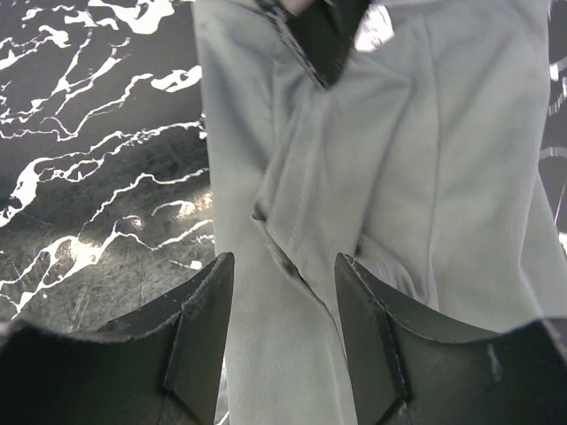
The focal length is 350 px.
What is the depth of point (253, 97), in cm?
22.7
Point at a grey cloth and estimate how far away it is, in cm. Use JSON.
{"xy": [402, 167], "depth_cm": 22.3}
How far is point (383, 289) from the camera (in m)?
0.10
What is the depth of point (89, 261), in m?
0.22
